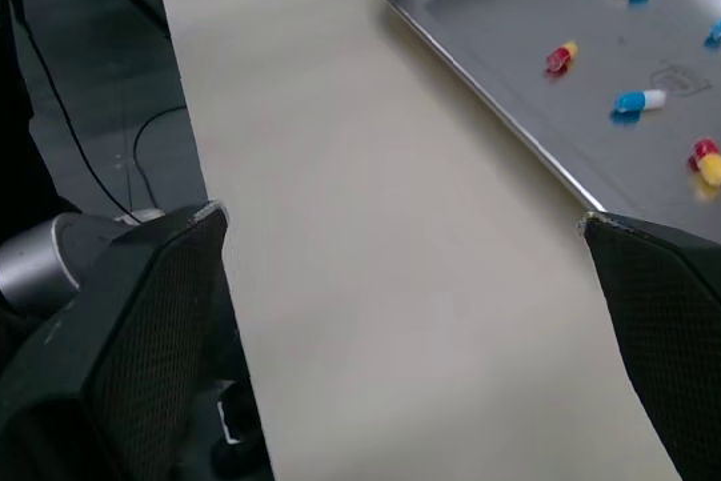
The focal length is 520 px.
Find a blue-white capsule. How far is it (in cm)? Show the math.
Position in the image: (632, 101)
Edges: (614, 103), (666, 98)
Size in pixels = sqrt((666 - 614)**2 + (103 - 98)**2) = 52 px
Physical size ~ 2.3 cm
Distance from the camera = focal length * physical size / size in pixels = 520 * 2.3 / 52 = 23.0 cm
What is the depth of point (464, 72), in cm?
21.3
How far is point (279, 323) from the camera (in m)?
0.162
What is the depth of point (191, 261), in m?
0.083
